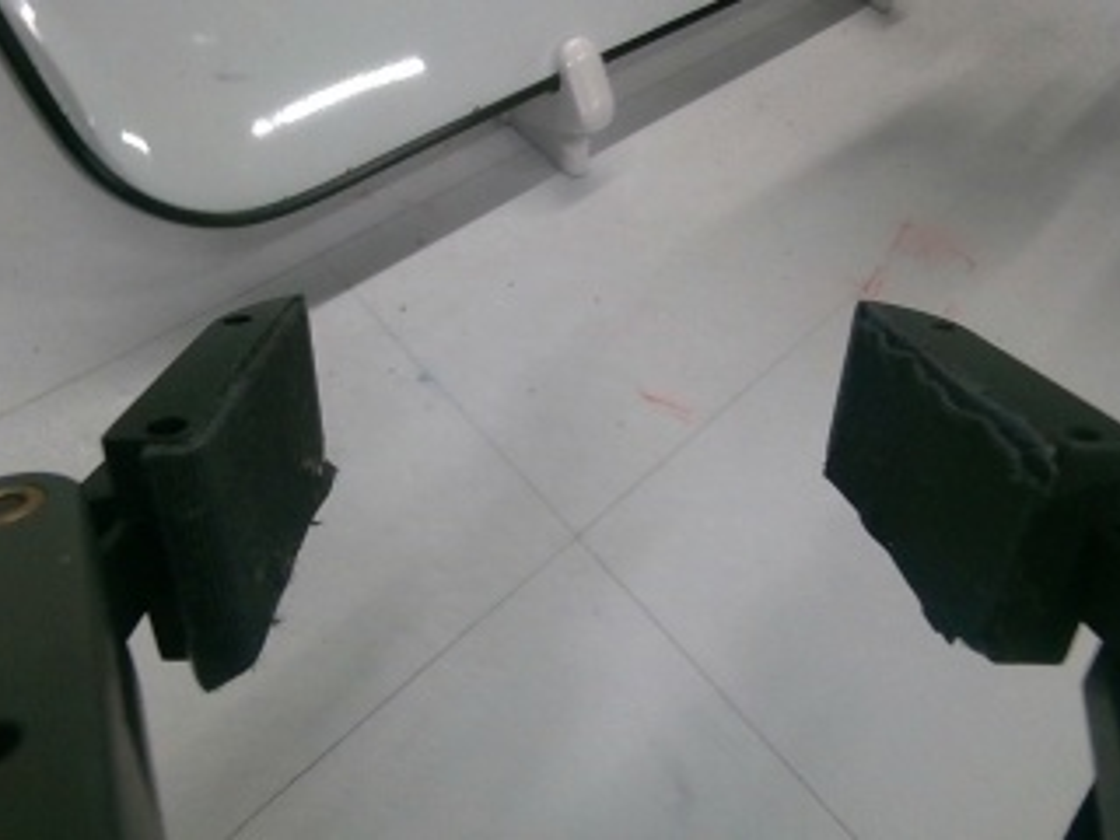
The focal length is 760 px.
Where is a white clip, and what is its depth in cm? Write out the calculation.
Location: (561, 117)
Edge pixels: (543, 151), (603, 70)
Size in the image = √((603 - 543)² + (151 - 70)²) = 101 px
True size ≈ 2.8 cm
Depth = focal length · true size / size in the image = 760 · 2.8 / 101 = 21.1 cm
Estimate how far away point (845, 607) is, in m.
0.166
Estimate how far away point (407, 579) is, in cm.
15.2
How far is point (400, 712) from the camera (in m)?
0.139
